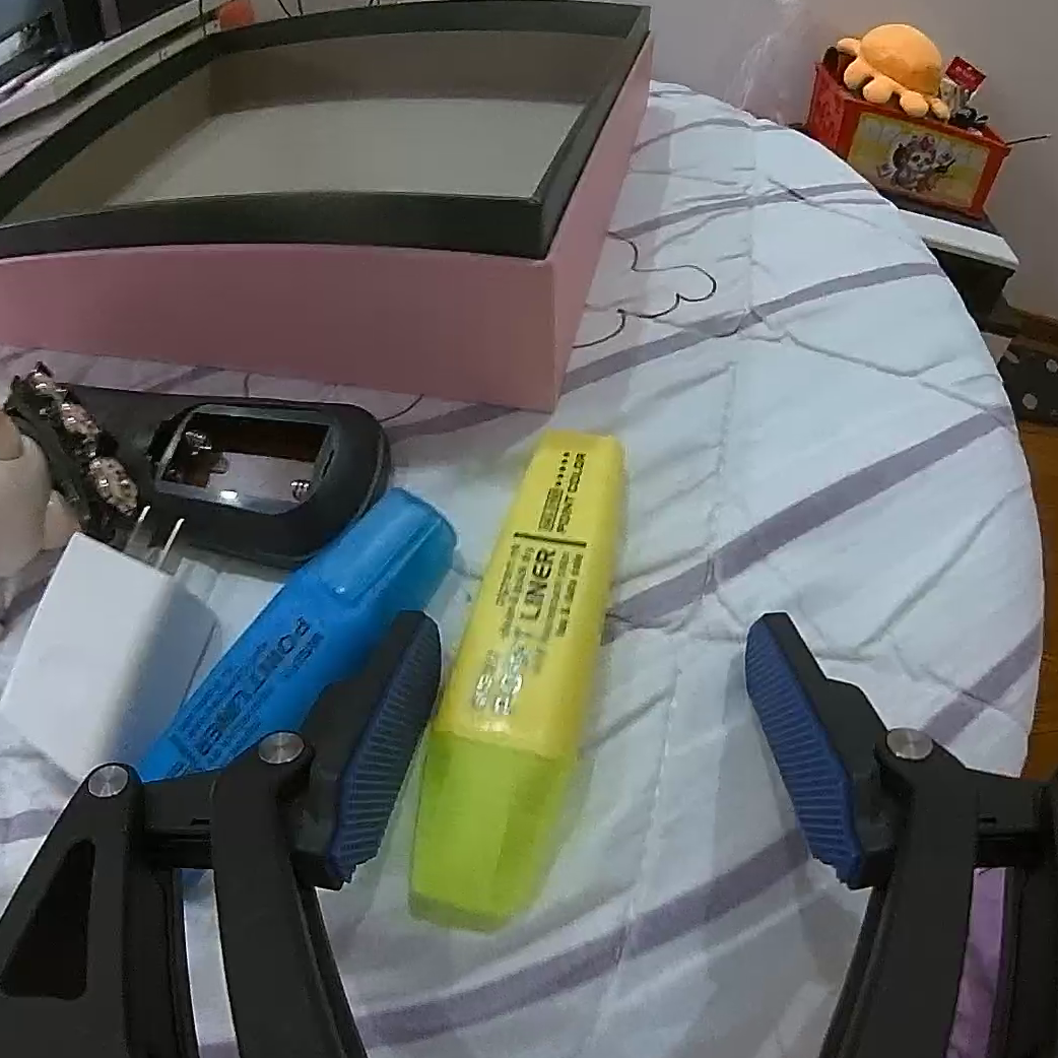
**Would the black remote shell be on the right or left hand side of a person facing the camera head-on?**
Right.

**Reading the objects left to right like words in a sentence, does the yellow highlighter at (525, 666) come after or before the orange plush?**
Before.

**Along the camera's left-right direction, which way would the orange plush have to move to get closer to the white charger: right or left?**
Left.

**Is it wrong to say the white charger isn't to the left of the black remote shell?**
Yes.

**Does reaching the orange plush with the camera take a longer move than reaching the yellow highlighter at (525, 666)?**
Yes.

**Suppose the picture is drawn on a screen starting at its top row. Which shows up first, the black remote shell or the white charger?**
The black remote shell.

